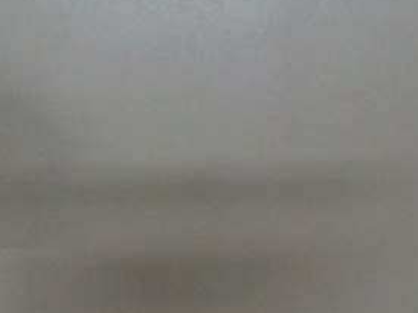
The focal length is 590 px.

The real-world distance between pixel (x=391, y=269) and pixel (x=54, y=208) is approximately 31 cm.
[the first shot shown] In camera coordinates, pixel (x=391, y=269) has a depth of 54 cm.
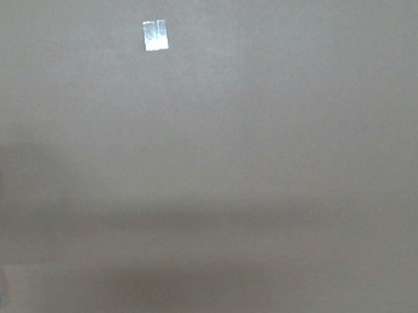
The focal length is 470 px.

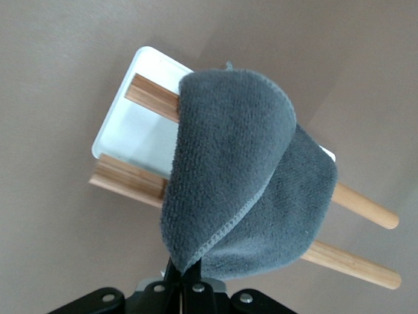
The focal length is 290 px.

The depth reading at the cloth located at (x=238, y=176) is 14 cm.
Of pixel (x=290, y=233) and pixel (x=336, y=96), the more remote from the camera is pixel (x=336, y=96).
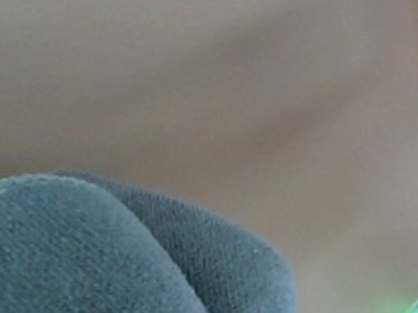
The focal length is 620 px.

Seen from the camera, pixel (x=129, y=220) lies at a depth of 16 cm.
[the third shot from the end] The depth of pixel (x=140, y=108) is 52 cm.
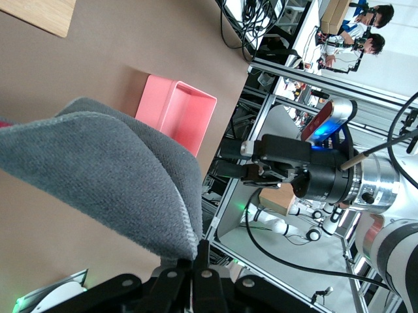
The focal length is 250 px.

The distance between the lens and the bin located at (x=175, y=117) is 86 cm.
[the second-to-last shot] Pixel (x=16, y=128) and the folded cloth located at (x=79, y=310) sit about 40 cm from each other.
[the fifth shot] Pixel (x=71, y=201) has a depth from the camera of 13 cm.
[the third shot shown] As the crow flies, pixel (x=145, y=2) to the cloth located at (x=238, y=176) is 17 cm.
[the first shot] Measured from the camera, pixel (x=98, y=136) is 52 cm away.
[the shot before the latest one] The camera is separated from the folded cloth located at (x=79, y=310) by 14 cm.
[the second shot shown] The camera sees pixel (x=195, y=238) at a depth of 54 cm.
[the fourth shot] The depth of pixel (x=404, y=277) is 90 cm.
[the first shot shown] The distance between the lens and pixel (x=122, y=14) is 50 cm.
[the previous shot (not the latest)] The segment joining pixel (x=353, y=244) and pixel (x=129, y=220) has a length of 69 cm.
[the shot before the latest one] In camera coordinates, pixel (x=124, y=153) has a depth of 58 cm.
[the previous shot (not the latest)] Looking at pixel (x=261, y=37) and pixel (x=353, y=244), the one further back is pixel (x=353, y=244).
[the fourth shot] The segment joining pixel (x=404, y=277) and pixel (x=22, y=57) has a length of 64 cm.
